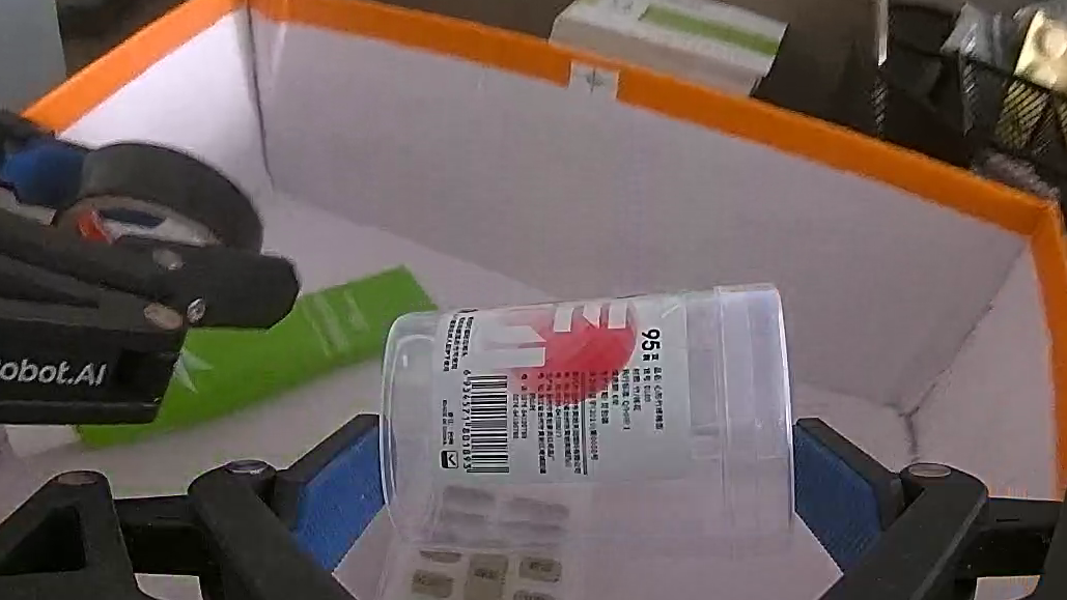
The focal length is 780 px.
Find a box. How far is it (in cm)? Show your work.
Position in the image: (702, 41)
Endpoints: (572, 4), (772, 61)
Size in the image = √((772 − 572)² + (61 − 4)²) = 208 px
Actual size ≈ 9.1 cm
Depth = focal length × actual size ÷ size in the image = 780 × 9.1 ÷ 208 = 34.1 cm
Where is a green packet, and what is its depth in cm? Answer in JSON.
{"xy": [339, 326], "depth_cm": 25.5}
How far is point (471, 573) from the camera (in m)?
0.188
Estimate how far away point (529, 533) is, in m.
0.130
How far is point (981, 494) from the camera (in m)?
0.084
